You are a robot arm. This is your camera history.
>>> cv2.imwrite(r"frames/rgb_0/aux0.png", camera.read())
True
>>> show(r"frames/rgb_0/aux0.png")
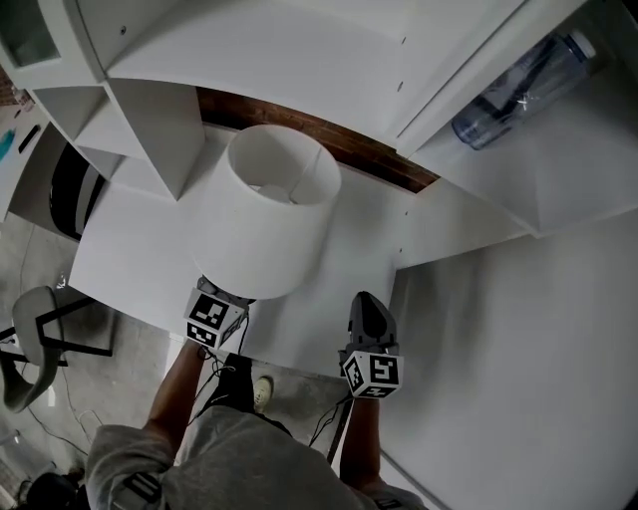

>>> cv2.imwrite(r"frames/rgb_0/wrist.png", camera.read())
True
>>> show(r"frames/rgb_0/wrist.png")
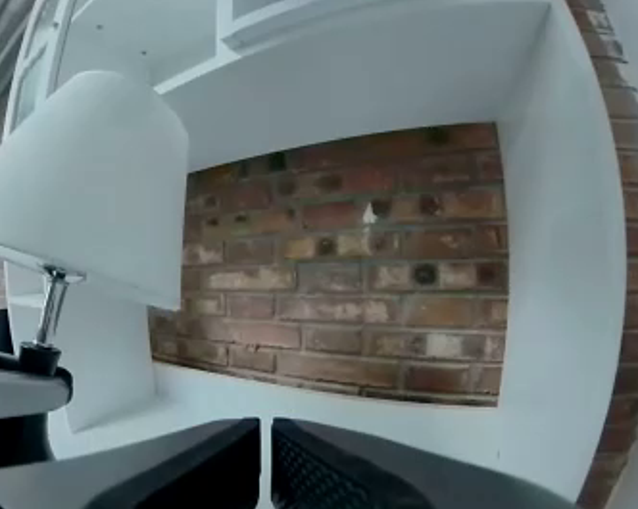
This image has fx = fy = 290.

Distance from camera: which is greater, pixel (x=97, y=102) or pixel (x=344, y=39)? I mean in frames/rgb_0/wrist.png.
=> Pixel (x=344, y=39)
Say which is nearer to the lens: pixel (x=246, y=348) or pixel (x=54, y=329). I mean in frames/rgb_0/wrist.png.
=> Pixel (x=54, y=329)
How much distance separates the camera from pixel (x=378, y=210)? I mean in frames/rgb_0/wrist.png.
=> 504 millimeters
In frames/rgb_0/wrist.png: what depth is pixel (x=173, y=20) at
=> 466 millimeters
